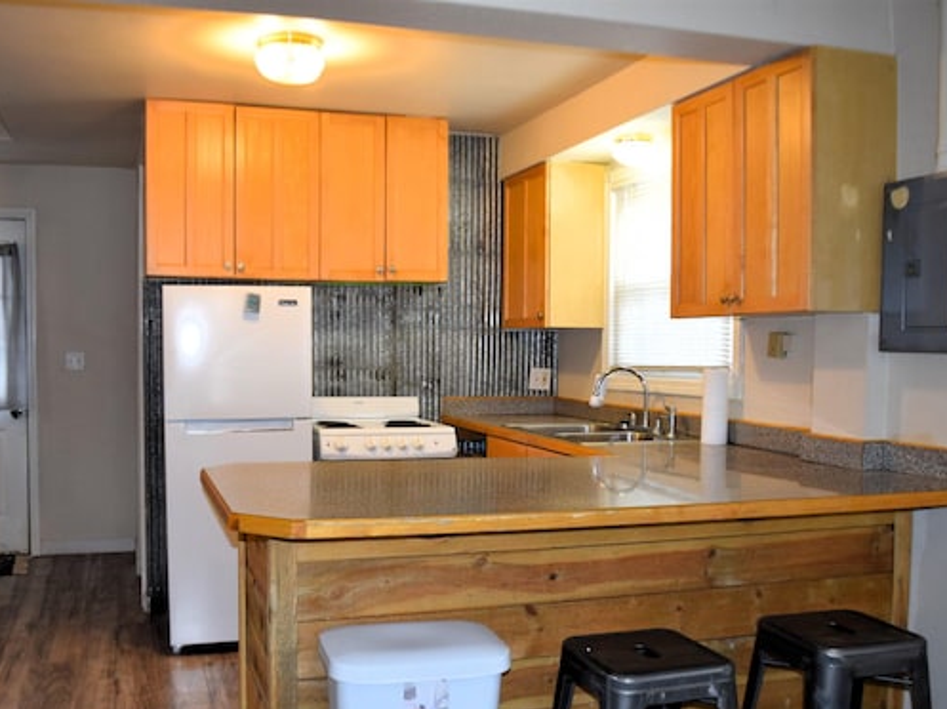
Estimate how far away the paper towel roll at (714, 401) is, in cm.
362.7
